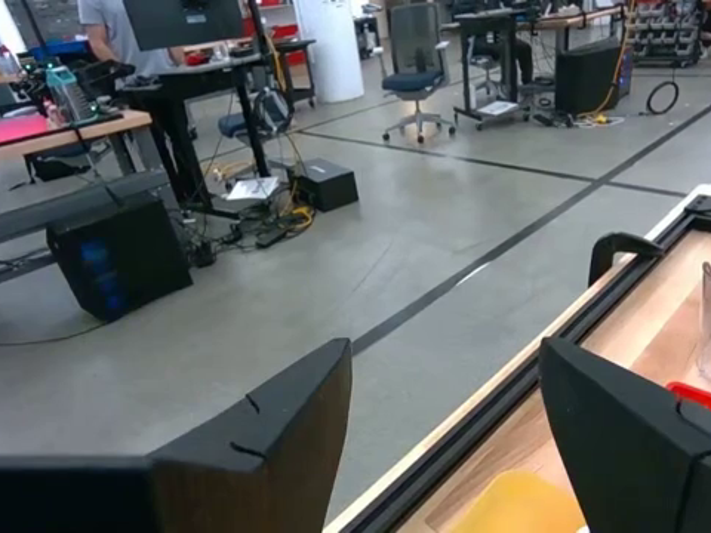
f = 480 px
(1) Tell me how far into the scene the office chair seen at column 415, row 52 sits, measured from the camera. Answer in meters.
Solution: 3.842
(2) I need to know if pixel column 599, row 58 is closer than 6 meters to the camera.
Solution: yes
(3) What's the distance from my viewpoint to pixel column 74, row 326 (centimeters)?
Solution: 241.0
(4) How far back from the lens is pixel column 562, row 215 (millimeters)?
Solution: 2568
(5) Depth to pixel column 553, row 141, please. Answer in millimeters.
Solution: 3691
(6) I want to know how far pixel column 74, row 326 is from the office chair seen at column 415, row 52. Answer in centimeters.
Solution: 306.5
